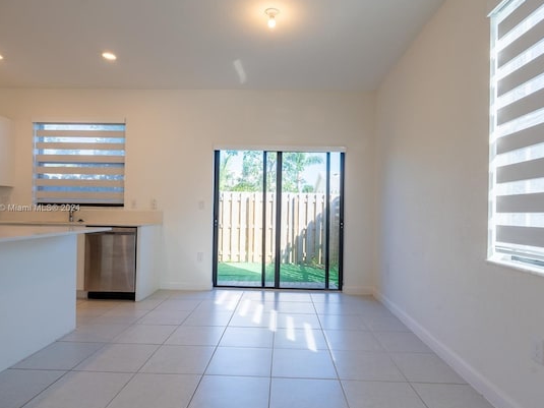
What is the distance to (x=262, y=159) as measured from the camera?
4301 mm

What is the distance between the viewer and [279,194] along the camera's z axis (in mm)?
4291

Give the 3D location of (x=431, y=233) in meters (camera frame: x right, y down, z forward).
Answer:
(1.28, 0.24, 2.46)

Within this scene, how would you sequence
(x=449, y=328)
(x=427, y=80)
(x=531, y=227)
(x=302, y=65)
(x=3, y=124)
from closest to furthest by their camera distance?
1. (x=531, y=227)
2. (x=449, y=328)
3. (x=427, y=80)
4. (x=302, y=65)
5. (x=3, y=124)

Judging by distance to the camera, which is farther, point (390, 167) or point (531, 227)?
point (390, 167)

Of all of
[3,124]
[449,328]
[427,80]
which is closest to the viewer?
[449,328]

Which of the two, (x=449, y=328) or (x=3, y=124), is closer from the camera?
(x=449, y=328)

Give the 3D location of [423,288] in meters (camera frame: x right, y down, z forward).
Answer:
(1.28, 0.71, 2.57)

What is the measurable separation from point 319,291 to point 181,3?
352 cm

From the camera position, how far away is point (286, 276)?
428 cm

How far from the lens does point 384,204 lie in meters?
3.71

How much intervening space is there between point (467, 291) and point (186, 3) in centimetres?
291

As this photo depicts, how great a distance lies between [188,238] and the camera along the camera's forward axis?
4.16 meters

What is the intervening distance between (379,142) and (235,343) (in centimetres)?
293

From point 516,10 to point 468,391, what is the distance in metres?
2.12

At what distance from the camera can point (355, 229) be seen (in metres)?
4.13

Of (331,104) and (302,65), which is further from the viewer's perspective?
(331,104)

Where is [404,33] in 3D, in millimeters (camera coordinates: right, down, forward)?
(1191, -1537, 2782)

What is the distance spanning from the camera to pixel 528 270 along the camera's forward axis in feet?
4.73

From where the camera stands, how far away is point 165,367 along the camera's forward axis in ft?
6.58

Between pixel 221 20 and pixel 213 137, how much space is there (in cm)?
172

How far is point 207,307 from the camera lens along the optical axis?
335 centimetres

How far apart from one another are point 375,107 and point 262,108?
1.52 metres
